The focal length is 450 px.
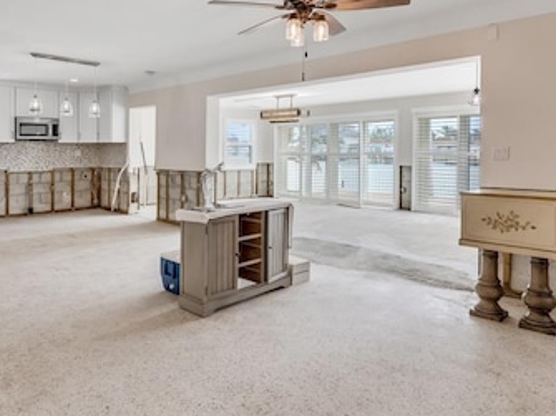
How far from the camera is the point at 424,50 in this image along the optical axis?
182 inches

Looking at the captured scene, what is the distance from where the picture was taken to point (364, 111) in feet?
34.7

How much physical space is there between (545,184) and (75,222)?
7.11 metres

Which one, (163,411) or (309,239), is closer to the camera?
(163,411)

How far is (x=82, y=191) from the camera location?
9688 millimetres

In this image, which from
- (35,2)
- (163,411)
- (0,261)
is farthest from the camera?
(0,261)

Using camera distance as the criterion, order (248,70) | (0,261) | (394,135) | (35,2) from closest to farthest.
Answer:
(35,2), (0,261), (248,70), (394,135)

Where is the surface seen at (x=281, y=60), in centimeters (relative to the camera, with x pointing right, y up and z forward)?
(2, 199, 588)

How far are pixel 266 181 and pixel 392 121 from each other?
12.8ft

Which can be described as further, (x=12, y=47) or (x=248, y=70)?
(x=248, y=70)

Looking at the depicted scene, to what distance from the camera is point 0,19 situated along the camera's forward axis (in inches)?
159

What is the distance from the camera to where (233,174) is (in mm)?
11910

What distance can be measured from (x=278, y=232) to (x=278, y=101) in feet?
23.6

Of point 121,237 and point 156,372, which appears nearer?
point 156,372

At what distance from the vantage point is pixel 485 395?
2827 mm

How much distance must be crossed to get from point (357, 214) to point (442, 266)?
4.11m

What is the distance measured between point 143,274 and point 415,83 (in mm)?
5868

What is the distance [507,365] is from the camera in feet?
10.5

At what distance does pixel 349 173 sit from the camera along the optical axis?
11134 millimetres

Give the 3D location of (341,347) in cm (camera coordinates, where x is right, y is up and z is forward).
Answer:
(41, -93, 334)

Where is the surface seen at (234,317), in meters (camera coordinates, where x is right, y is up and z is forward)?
(-0.38, -0.86, 3.79)

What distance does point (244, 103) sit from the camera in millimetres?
11069

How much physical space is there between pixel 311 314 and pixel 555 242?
6.18 feet
